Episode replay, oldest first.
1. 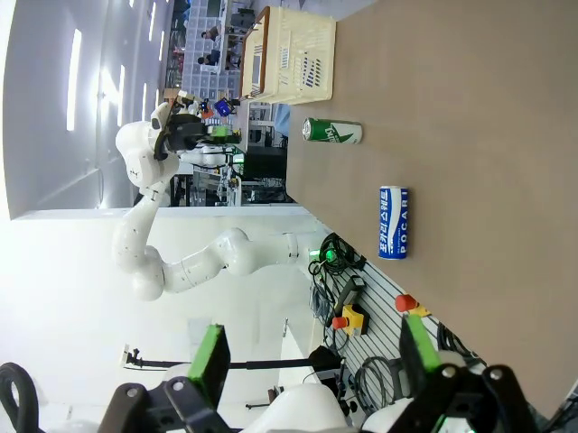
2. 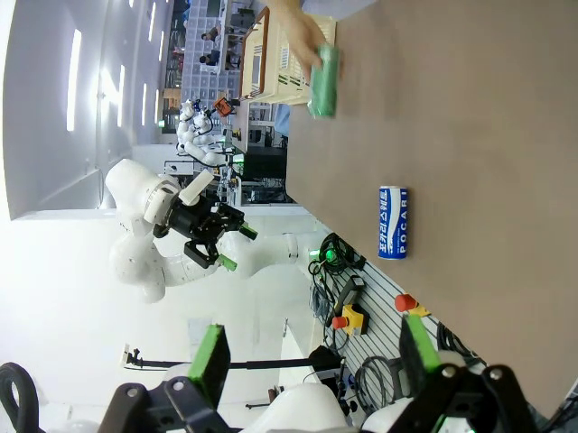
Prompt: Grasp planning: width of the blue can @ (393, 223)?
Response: 2 inches

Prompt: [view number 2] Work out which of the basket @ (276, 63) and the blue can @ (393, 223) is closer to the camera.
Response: the blue can

